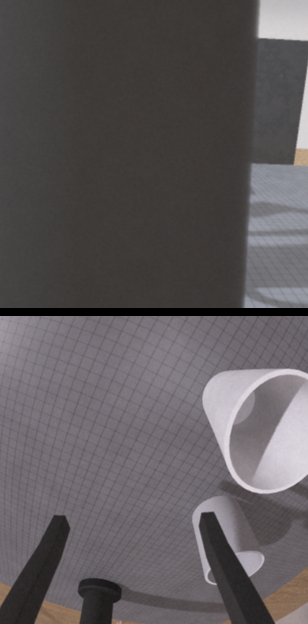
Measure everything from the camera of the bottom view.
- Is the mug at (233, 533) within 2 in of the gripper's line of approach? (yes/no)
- No
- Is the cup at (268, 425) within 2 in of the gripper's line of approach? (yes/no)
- No
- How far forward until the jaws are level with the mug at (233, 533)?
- About 5.0 cm
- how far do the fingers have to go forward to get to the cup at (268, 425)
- About 8.1 cm
